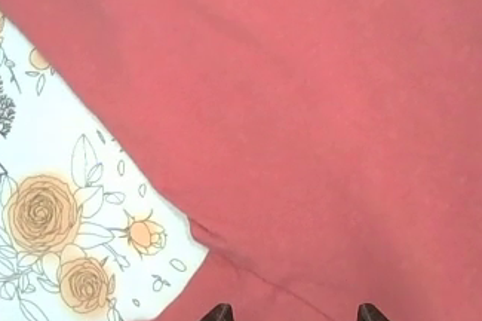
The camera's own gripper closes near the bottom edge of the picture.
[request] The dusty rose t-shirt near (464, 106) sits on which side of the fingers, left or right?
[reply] right
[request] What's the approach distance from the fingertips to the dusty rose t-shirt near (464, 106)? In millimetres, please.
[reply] 123
